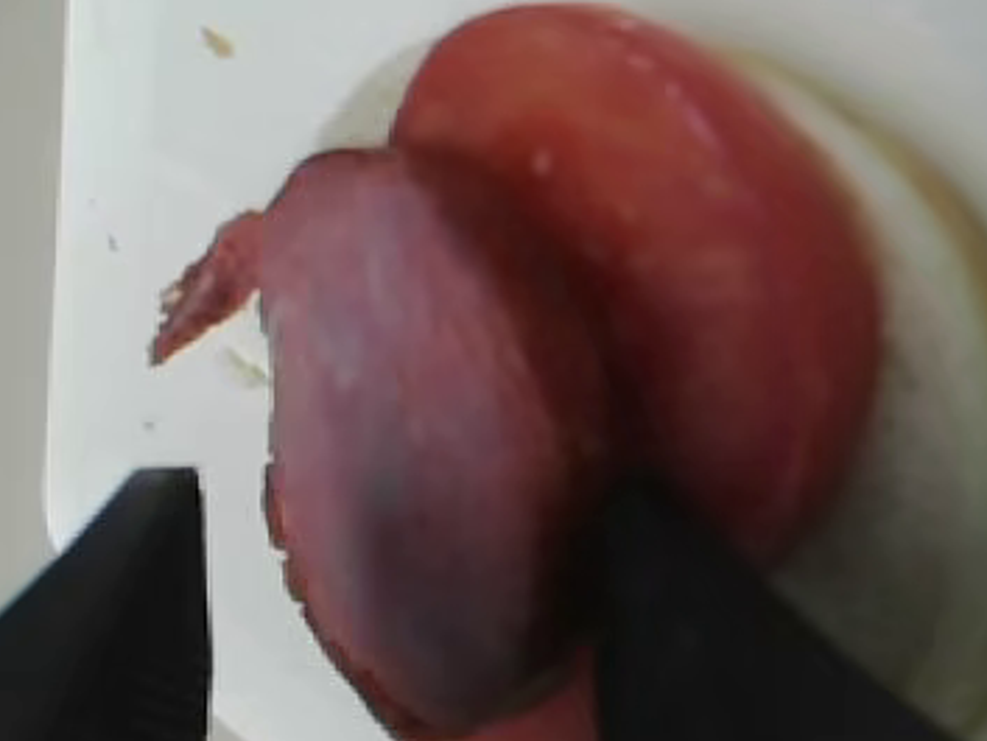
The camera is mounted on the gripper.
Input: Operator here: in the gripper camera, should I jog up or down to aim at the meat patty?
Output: up
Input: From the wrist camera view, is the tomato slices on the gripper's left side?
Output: no
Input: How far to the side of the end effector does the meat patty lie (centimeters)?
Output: 0.1 to the right
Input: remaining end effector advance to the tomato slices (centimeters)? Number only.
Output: 0.9
